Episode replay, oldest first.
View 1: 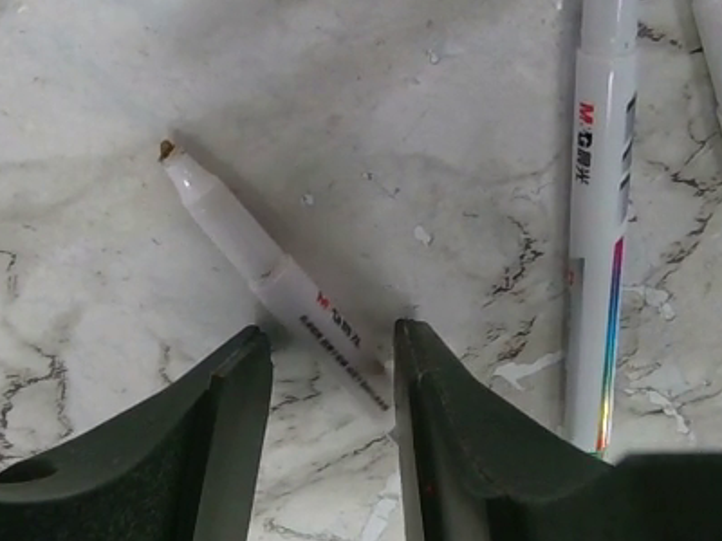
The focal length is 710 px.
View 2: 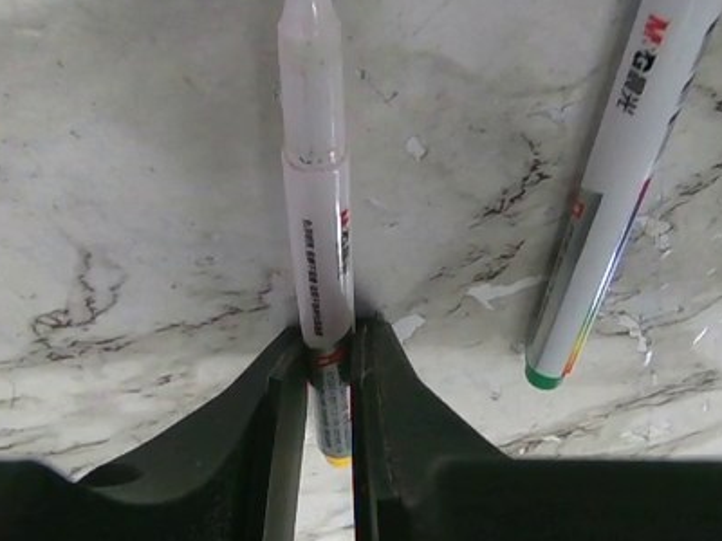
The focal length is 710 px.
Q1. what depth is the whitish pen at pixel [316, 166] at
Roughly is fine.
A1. Approximately 11cm.

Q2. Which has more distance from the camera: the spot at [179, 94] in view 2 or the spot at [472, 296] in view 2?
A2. The spot at [472, 296] in view 2.

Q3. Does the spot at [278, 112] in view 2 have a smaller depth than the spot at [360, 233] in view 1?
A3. Yes.

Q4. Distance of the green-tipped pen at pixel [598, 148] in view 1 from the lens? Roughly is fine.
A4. Approximately 12cm.

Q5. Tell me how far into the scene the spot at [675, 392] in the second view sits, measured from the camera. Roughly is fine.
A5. Approximately 19cm.

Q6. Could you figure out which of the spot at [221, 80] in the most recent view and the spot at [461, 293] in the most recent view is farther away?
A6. The spot at [461, 293] in the most recent view.

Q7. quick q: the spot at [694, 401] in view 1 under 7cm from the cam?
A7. No.

